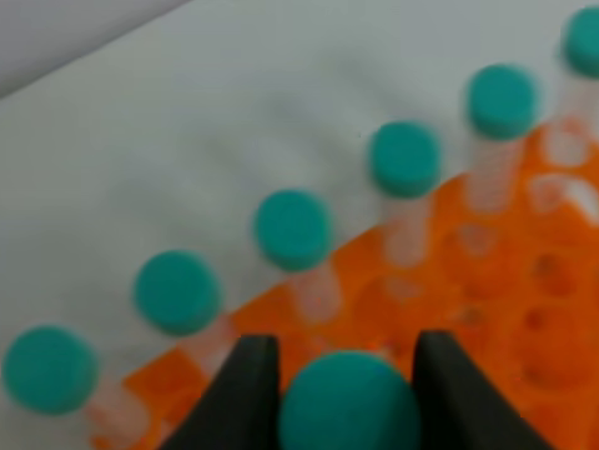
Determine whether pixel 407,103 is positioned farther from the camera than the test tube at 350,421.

yes

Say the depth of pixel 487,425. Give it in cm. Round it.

From the viewpoint of this photo, pixel 487,425 is 9 cm away.

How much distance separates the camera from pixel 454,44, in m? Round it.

The estimated depth of pixel 454,44 from the camera is 0.38 m.

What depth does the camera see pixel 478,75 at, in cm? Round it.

In camera coordinates, pixel 478,75 has a depth of 22 cm.

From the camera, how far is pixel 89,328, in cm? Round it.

The estimated depth of pixel 89,328 from the camera is 33 cm.

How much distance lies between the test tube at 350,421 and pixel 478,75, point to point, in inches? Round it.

As the crow flies, the test tube at 350,421 to pixel 478,75 is 6 in.

